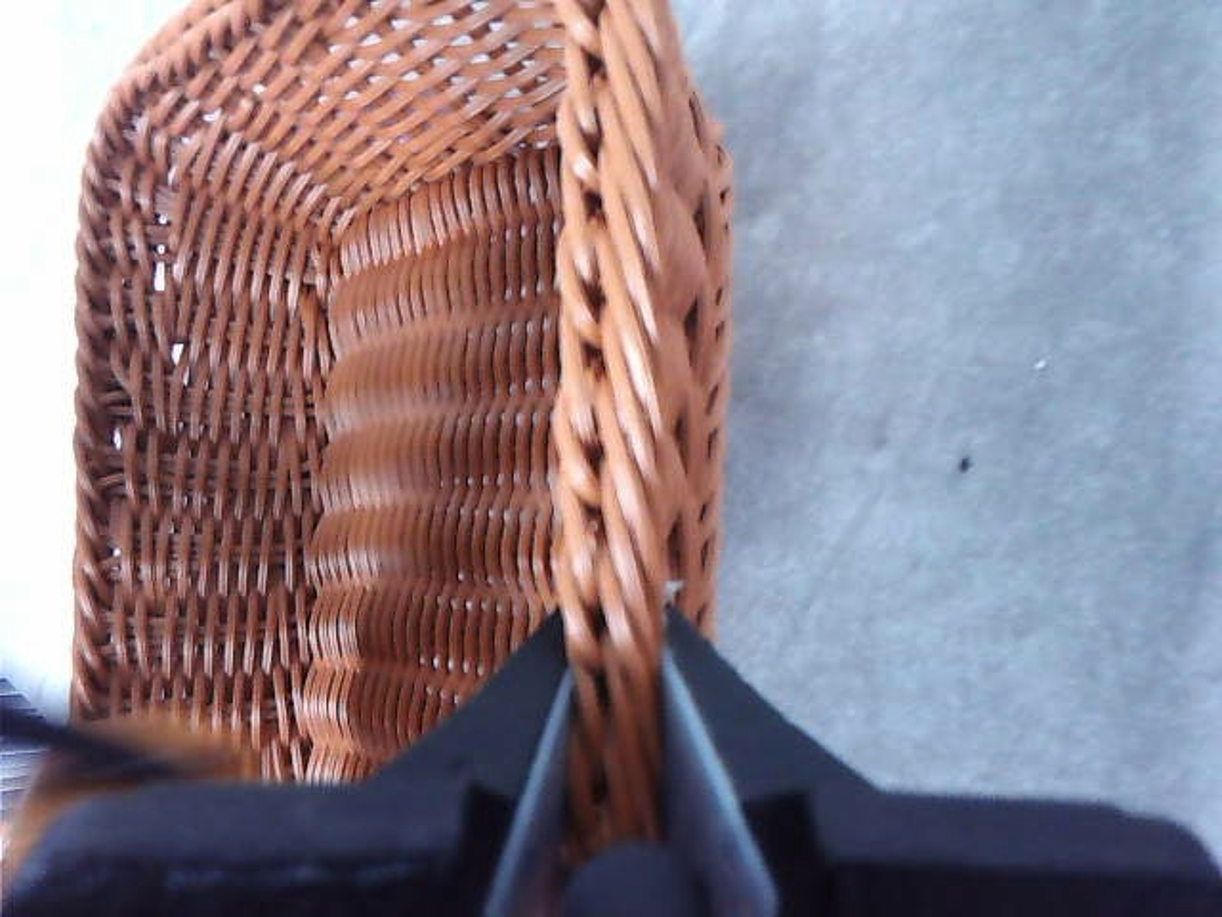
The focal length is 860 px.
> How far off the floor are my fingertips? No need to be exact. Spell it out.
Thirteen centimetres
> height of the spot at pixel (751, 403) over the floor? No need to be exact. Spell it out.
Zero centimetres
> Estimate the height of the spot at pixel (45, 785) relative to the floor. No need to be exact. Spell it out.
Fifteen centimetres
